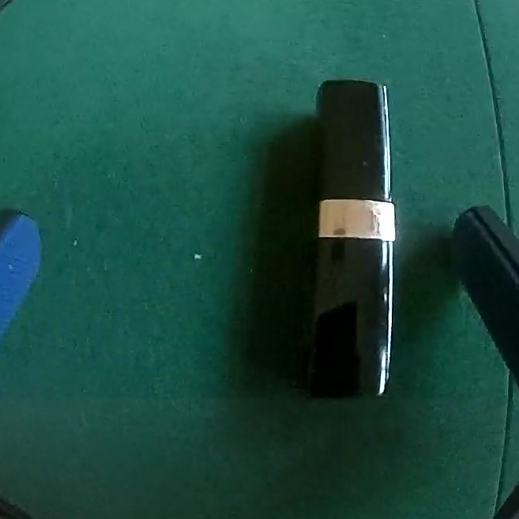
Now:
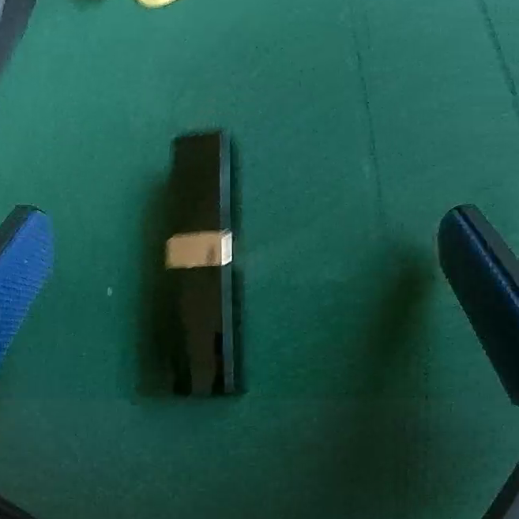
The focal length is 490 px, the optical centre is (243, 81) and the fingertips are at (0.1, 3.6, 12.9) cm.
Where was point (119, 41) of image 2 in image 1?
out of view
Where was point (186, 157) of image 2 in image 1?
[336, 107]
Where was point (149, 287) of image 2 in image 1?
[259, 257]
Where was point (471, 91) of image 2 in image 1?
out of view
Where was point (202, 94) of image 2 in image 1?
[326, 41]
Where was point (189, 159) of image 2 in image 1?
[340, 109]
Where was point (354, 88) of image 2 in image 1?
[483, 78]
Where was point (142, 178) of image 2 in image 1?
[253, 122]
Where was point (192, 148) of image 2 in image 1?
[345, 98]
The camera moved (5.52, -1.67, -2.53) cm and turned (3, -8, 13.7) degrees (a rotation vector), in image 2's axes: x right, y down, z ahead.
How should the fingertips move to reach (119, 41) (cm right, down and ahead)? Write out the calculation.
Same point in image 1: out of view, so can't triangulate
Depth ~ 18.8 cm
Right of the camera ~ -4.9 cm
Down from the camera ~ -1.6 cm
Offset = (right, down, depth) - fingertips = (-4.9, -1.6, 18.8) - (0.1, 3.6, 12.9) = (-5.0, -5.2, 5.9) cm
Would closing now pinch that exact spot? no
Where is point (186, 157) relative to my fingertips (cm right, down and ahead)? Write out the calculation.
Same point in image 1: (336, 107)
Lens distortion: small
Corrected for the turn = (336, 107) rotated by (-3, 8, -13.7) degrees = (416, 102)
Parallax in x = 416 - 186 = 230 px
Pixels from centre = 416 - 243 = 173 px
Depth = (focal length * move right - pixels from centre * move ahead) / parallax = (490 * 5.52 - 173 * (-2.53)) / 230 = (2704.8 - (-437.69)) / 230 = 3142.49 / 230 = 13.7 cm
Right of the camera = (x - centre x) * depth / focal length = (186 - 243) * 13.7 / 490 = -1.6 cm
Down from the camera = (y - centre y) * depth / focal length = (157 - 81) * 13.7 / 490 = 2.1 cm
Offset = (right, down, depth) - fingertips = (-1.6, 2.1, 13.7) - (0.1, 3.6, 12.9) = (-1.7, -1.5, 0.8) cm
Would closing now pinch that exact spot? maybe
